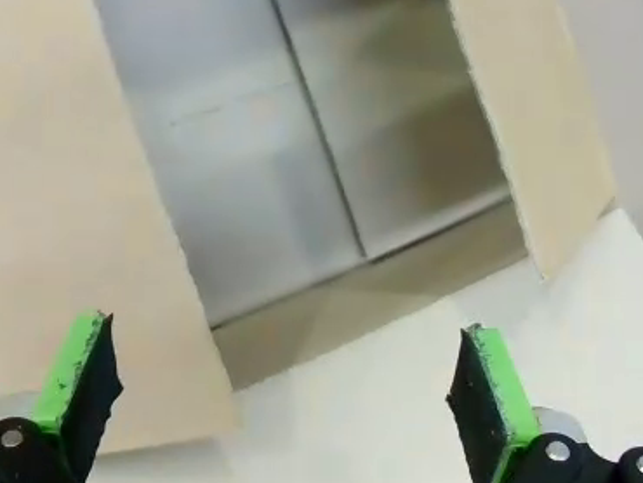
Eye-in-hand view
- point-to-point distance the spot at pixel 141,26–the box at 271,113: 9.5 cm
- closer: the spot at pixel 136,59 or the spot at pixel 355,242: the spot at pixel 136,59
- Euclidean distance the spot at pixel 14,412 to the spot at pixel 254,263: 27.7 cm
- estimated depth of the box at 271,113: 37.7 cm
- which farther the spot at pixel 141,26 vs the spot at pixel 14,412: the spot at pixel 141,26
